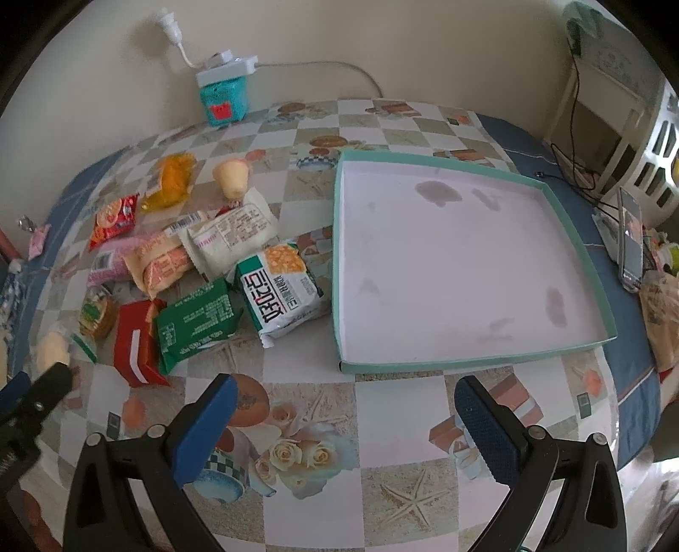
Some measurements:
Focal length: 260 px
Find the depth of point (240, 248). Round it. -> 20 cm
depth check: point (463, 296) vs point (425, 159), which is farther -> Point (425, 159)
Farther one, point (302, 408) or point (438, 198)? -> Point (438, 198)
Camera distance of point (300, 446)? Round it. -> 15 cm
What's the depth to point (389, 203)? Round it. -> 26 cm
